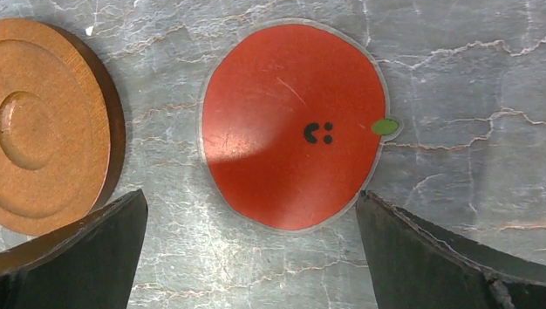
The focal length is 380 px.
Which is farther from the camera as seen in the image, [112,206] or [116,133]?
[116,133]

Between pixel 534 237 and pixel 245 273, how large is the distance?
4.56 inches

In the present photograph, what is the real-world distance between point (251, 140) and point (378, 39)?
64 mm

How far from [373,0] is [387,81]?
0.031m

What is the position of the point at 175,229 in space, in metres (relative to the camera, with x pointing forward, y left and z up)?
(0.180, 0.047, -0.036)

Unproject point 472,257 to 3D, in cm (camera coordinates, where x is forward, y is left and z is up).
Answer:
(8.4, -4.3, -2.2)

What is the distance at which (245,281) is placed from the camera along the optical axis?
17.4 cm

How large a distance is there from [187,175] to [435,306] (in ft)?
0.390

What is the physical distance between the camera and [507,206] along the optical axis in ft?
0.468

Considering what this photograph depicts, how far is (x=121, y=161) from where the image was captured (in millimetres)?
181

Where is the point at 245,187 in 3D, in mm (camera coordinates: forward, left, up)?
(167, 12, -14)

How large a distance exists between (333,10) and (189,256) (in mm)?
127

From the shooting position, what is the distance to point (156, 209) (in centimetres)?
18.1

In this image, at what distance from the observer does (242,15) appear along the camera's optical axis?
0.157 meters

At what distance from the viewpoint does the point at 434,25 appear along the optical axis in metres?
0.140

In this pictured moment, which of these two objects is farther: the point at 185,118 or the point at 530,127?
the point at 185,118

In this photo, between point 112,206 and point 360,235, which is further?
point 360,235

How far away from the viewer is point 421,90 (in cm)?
14.4

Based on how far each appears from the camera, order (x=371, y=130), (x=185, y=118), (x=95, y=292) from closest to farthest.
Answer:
(x=95, y=292) → (x=371, y=130) → (x=185, y=118)

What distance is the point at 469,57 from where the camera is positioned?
0.139 m

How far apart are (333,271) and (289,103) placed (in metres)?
0.074

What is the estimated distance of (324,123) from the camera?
0.507 feet

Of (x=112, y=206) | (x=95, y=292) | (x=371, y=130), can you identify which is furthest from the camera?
(x=371, y=130)
